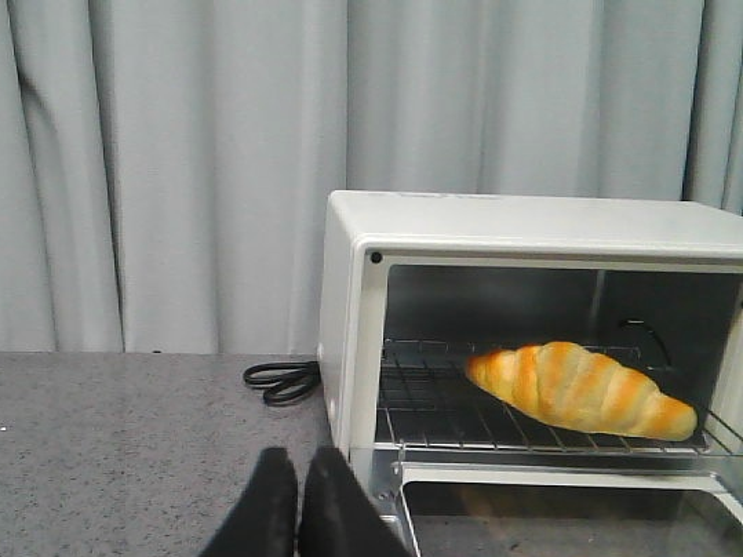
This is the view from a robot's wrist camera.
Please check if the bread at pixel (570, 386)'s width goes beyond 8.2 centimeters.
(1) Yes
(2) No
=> (2)
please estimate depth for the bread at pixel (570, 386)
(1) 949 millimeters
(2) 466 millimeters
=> (2)
